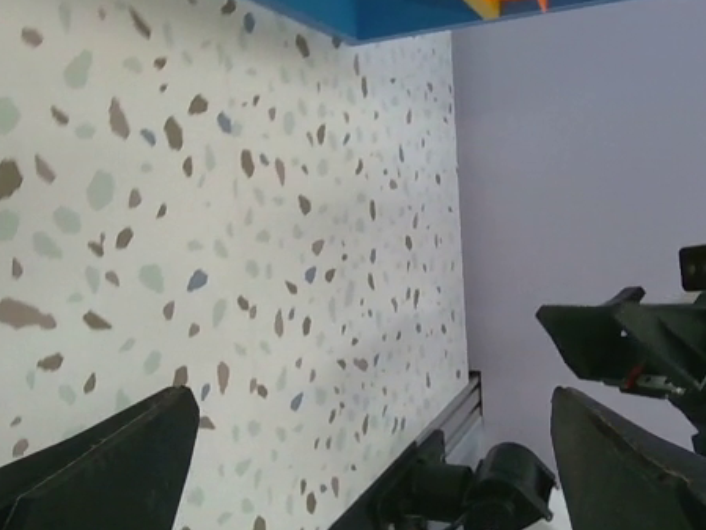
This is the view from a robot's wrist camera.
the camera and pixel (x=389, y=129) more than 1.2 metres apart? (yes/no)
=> No
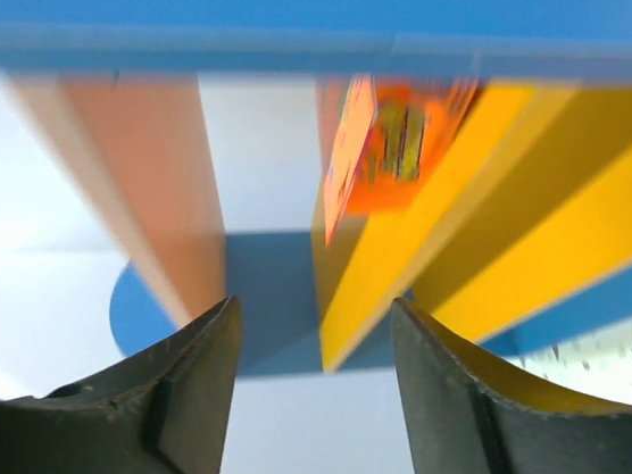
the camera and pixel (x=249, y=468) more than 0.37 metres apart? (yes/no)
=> Yes
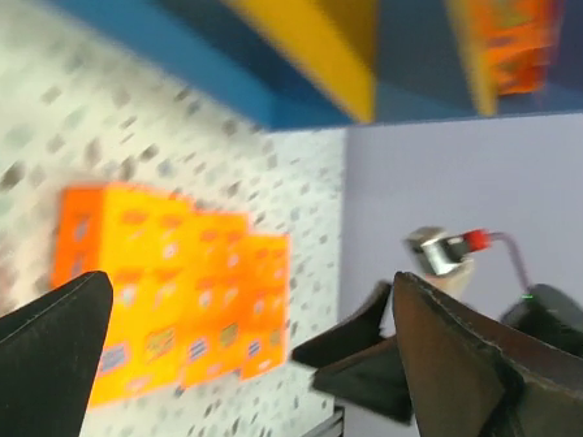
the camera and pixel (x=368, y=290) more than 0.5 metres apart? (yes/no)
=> Yes
